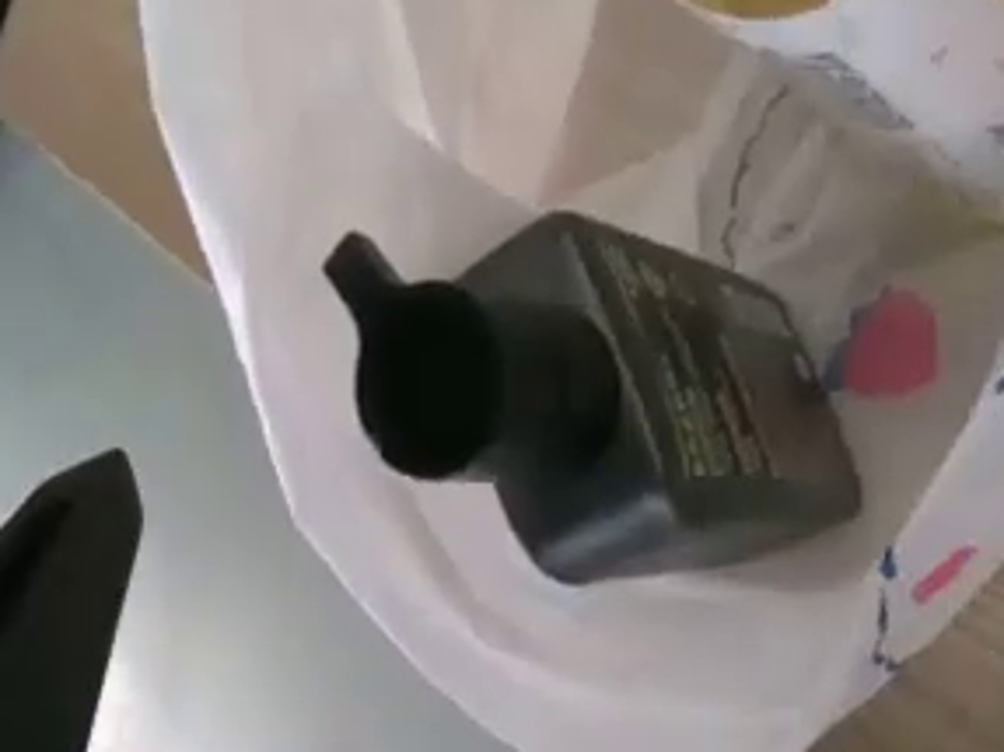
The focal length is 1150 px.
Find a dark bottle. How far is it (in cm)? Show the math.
Position in the image: (652, 407)
Opposite edges: (569, 210), (618, 578)
Apparent size = √((618 - 569)² + (578 - 210)²) = 371 px
True size ≈ 6.6 cm
Depth = focal length · true size / apparent size = 1150 · 6.6 / 371 = 20.5 cm
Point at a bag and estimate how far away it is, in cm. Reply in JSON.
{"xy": [281, 201], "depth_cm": 18.7}
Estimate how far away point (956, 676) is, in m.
0.25
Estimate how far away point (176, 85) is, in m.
0.18
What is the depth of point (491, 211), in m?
0.21
